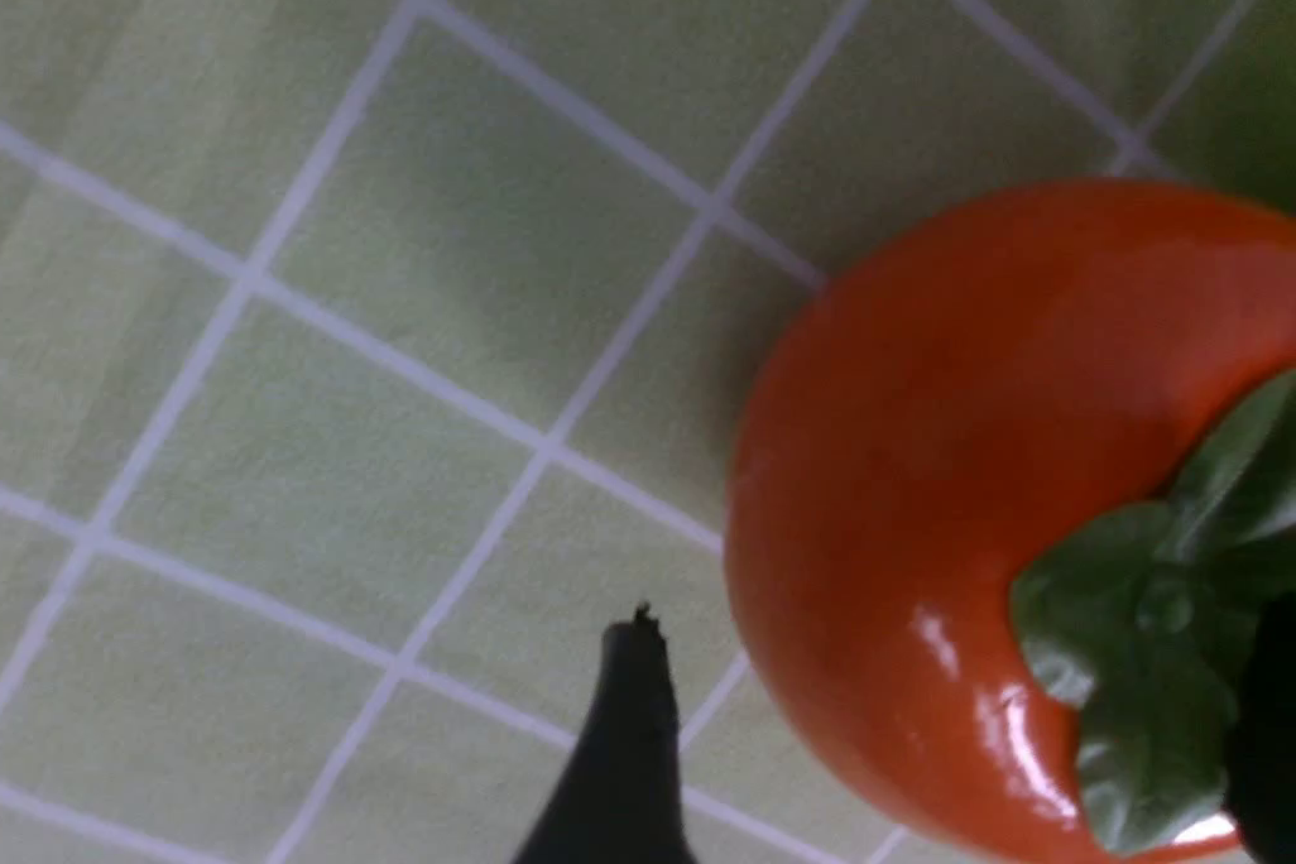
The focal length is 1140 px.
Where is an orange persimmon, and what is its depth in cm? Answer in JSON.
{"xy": [1001, 379], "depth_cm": 11.1}
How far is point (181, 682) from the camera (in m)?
0.16
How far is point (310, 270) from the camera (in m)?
0.14
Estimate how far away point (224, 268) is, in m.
0.14
